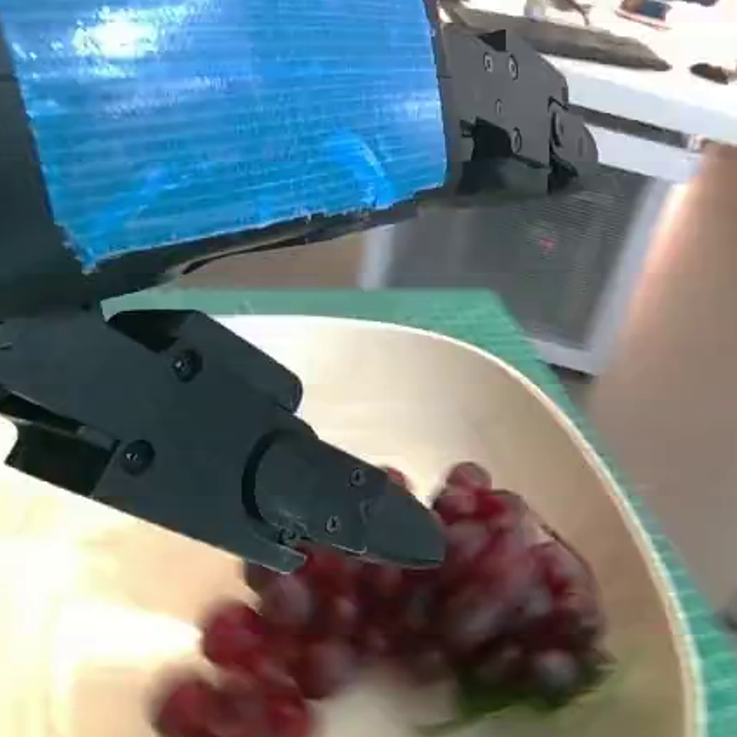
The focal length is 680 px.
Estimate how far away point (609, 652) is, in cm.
22.8
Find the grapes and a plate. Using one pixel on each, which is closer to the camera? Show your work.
Grapes: pixel (475, 598), depth ≈ 21.4 cm
Plate: pixel (423, 381), depth ≈ 31.6 cm
Comparison: 21.4 < 31.6
Closer: grapes
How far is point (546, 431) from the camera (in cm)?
29.5
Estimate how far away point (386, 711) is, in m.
0.22
